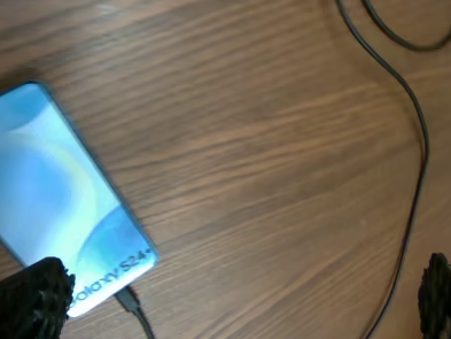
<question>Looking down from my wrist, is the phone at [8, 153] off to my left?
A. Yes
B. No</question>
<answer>A</answer>
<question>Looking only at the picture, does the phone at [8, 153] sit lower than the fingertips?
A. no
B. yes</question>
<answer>A</answer>
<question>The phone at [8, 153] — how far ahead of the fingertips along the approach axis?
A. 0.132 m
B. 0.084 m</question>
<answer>A</answer>
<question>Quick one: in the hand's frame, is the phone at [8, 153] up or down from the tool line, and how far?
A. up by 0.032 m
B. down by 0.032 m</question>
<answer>B</answer>
